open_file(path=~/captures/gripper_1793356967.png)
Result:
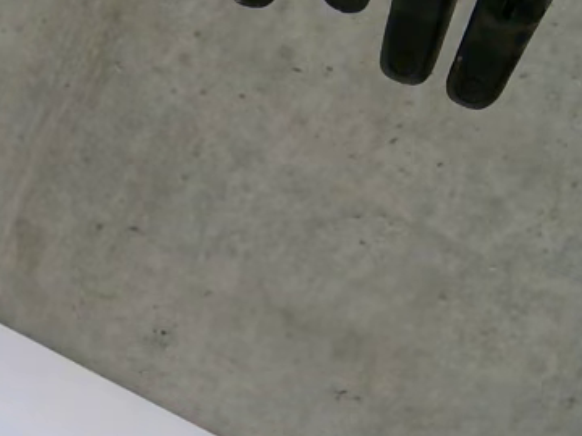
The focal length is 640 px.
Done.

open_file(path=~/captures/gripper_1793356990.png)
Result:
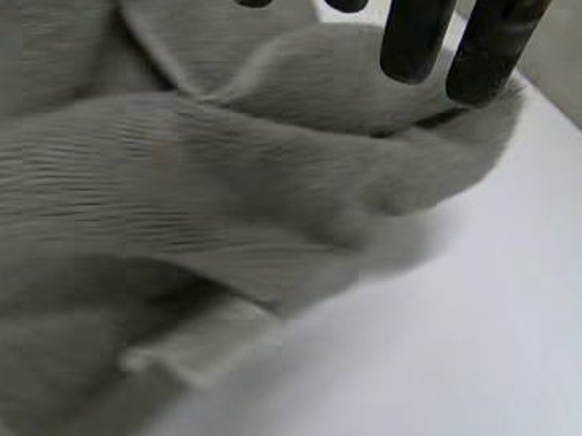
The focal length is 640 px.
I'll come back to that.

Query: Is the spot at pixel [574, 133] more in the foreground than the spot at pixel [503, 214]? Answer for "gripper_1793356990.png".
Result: nope
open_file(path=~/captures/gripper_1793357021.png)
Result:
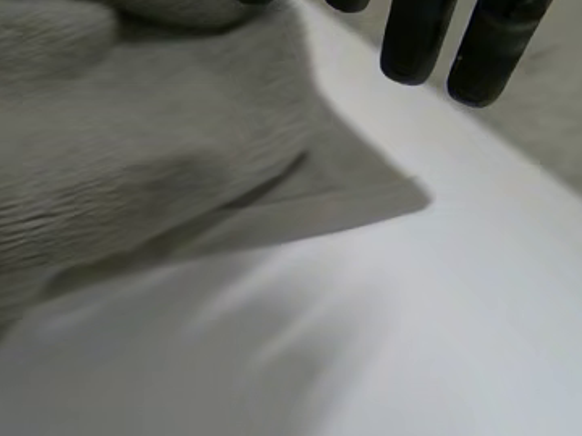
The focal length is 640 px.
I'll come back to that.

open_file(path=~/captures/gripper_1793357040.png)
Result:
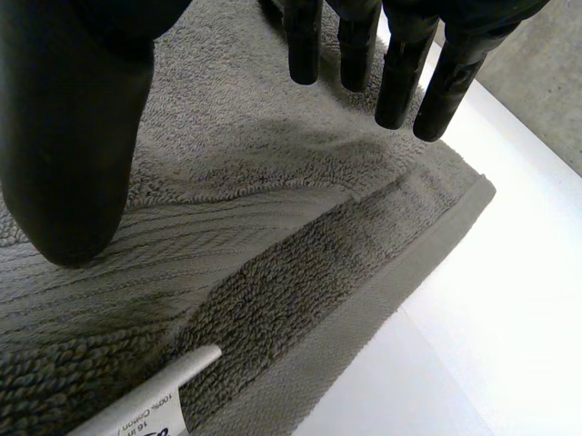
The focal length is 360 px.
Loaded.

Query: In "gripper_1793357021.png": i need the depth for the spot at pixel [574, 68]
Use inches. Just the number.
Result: 23.5
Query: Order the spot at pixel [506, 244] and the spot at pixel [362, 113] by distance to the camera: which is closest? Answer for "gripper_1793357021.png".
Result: spot at pixel [506, 244]
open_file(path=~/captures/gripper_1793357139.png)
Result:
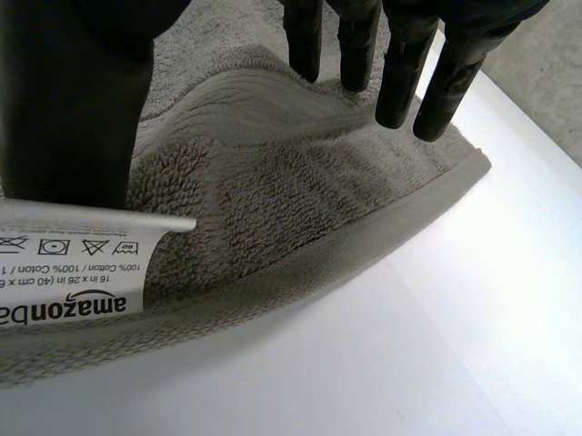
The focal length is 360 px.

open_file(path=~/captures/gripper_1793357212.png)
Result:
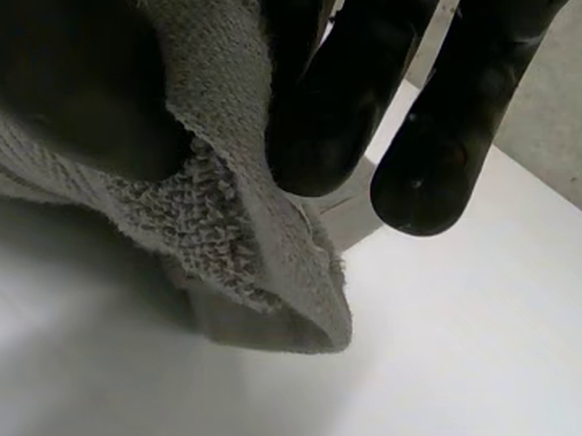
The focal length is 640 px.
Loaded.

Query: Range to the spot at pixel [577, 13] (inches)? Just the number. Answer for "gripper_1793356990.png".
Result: 26.3
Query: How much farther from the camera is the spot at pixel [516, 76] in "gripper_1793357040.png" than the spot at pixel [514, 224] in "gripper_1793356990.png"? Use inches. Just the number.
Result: 3.6
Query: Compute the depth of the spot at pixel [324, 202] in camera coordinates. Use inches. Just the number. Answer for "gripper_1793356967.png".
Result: 26.1
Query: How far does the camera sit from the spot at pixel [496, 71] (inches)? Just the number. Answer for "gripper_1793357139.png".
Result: 23.0
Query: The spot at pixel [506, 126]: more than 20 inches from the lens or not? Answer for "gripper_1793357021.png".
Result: yep
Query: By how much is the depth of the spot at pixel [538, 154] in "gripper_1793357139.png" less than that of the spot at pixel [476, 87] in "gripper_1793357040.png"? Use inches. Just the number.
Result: 4.9
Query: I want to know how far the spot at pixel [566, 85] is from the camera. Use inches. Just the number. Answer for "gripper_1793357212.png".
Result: 23.9
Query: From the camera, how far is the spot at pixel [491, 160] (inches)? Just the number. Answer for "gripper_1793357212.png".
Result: 23.8
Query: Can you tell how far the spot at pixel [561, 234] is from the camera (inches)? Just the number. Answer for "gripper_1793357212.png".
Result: 21.6
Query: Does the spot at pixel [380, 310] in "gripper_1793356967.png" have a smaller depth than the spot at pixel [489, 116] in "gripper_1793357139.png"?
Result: nope
